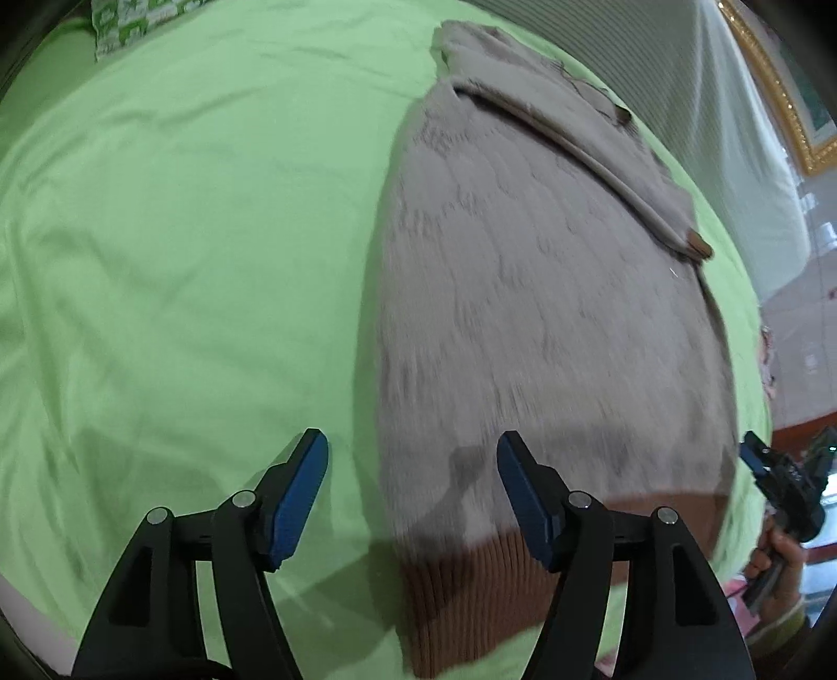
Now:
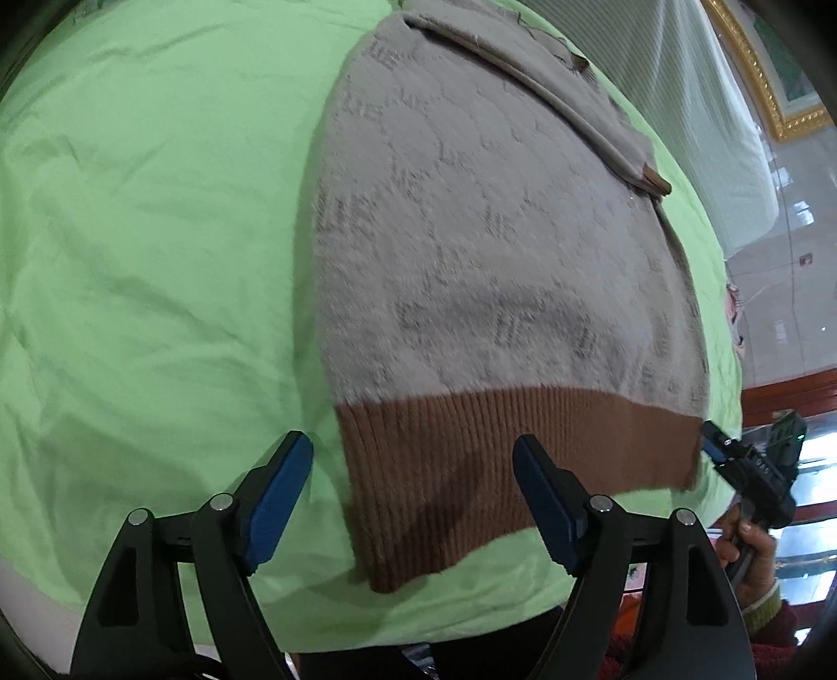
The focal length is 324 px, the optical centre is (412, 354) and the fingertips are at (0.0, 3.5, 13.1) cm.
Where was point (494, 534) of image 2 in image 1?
[520, 629]
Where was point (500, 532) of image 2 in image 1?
[527, 623]
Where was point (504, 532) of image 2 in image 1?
[529, 623]
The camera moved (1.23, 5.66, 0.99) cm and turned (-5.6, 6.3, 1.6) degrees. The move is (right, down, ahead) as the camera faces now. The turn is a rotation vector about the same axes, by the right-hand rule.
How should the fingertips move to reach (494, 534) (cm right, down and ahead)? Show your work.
Same point in image 1: (520, 629)
Lens distortion: too large to triangulate
Estimated depth ~ 14.6 cm
Right of the camera ~ 4.3 cm
Down from the camera ~ 9.4 cm
Offset = (right, down, depth) - fingertips = (4.3, 9.4, 14.6) - (0.0, 3.5, 13.1) = (4.3, 5.9, 1.5) cm
Between the fingers? no
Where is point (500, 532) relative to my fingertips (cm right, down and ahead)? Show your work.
Same point in image 1: (527, 623)
Lens distortion: too large to triangulate
Estimated depth ~ 14.8 cm
Right of the camera ~ 4.7 cm
Down from the camera ~ 9.4 cm
Offset = (right, down, depth) - fingertips = (4.7, 9.4, 14.8) - (0.0, 3.5, 13.1) = (4.7, 5.9, 1.7) cm
Between the fingers? no
